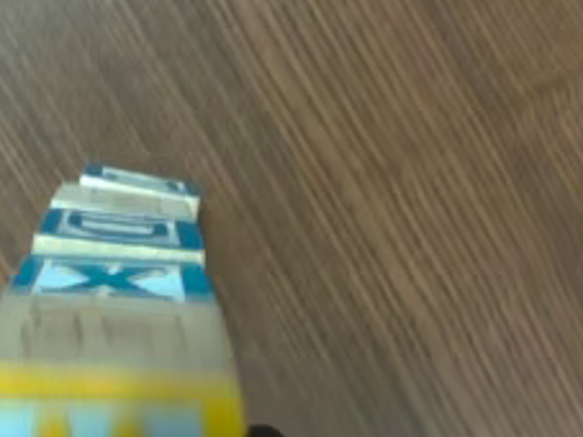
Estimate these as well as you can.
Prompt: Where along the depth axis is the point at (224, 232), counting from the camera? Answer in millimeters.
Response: around 234 mm

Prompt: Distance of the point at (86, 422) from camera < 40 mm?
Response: no

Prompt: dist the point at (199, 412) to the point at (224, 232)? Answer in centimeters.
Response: around 15 cm

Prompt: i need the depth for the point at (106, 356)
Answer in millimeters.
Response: around 86 mm

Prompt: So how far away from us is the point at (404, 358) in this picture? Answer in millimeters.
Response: around 248 mm

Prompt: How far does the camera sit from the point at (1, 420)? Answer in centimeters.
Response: around 8 cm

